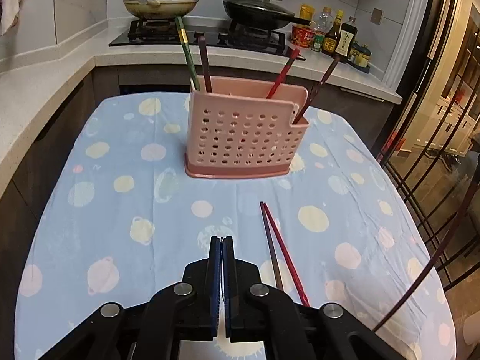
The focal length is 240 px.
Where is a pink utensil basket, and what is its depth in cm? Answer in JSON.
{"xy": [241, 133], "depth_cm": 32.6}
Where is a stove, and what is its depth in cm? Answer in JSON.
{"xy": [239, 36], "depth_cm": 88.8}
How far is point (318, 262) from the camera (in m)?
0.30
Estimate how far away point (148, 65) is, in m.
0.68
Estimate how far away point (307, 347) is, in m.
0.05
